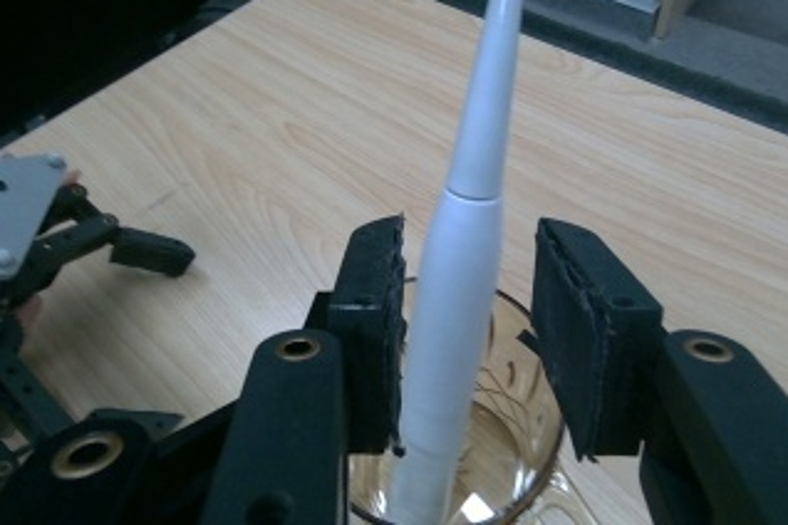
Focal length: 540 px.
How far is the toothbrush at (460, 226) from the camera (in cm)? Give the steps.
Real span ≈ 1.9 cm
Opposite edges: (431, 222), (502, 233)
Apparent span = √((502 - 431)² + (233 - 222)²) = 72 px
Distance from the camera = focal length × real span / apparent span = 540 × 1.9 / 72 = 14.2 cm
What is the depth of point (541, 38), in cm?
137.2
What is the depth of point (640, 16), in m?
1.315
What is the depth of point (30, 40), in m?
1.184
